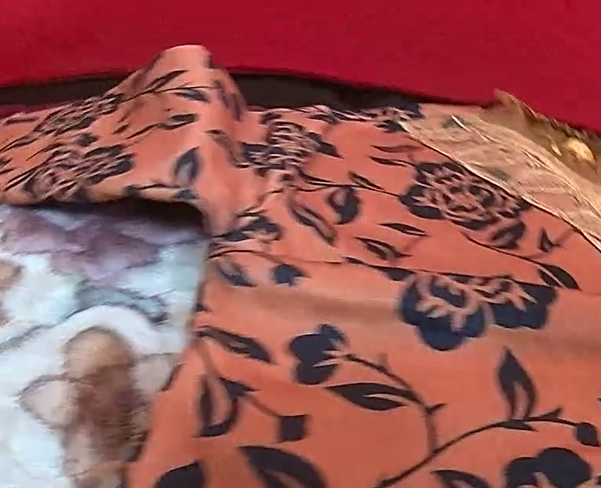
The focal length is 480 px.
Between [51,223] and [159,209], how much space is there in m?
0.06

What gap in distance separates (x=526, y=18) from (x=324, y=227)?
0.31 m

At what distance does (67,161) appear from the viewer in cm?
26.3

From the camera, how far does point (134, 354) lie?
0.628ft

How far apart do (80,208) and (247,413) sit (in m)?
0.16

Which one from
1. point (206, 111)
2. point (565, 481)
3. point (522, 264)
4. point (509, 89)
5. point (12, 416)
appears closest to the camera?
point (565, 481)

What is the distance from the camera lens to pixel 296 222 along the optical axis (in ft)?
0.80

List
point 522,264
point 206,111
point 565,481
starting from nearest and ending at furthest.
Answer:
point 565,481 < point 522,264 < point 206,111

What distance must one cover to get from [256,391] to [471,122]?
0.28 m

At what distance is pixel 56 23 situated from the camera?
1.399ft

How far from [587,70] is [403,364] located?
370mm

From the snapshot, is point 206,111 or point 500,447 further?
point 206,111

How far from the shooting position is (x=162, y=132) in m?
0.26

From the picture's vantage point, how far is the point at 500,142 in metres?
0.32

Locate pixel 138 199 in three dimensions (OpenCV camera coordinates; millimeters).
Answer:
(-91, -28, 265)

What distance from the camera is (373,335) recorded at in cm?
18.3

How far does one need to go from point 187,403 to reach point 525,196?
0.22 meters

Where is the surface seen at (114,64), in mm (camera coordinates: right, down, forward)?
(-174, -185, 431)

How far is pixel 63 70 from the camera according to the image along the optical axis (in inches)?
17.13

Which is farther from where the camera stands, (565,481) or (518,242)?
(518,242)

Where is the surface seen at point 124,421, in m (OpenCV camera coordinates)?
(-0.067, 0.066, 0.167)

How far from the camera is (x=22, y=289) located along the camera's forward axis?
20.3 cm

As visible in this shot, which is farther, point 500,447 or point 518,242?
point 518,242
